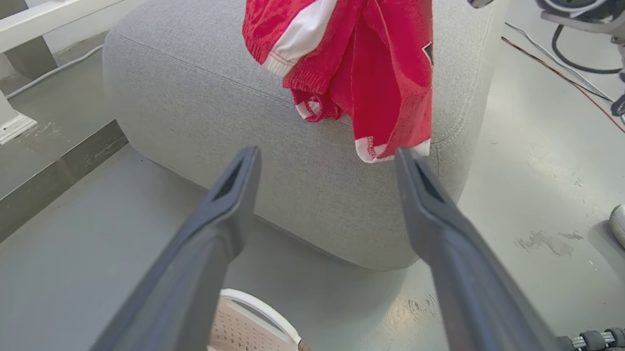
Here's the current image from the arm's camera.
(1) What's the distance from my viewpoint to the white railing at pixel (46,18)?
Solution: The distance between the lens and the white railing at pixel (46,18) is 23.1 inches.
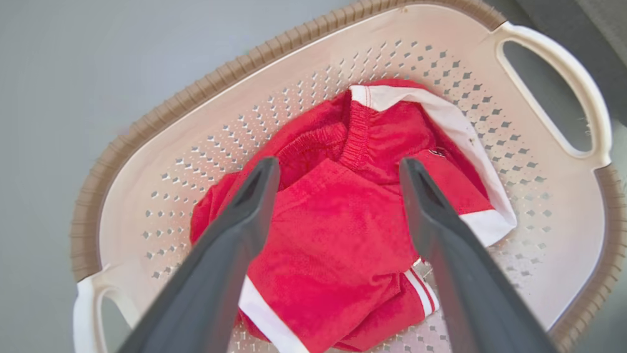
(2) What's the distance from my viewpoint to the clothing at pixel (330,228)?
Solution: The distance between the lens and the clothing at pixel (330,228) is 9.0 inches.
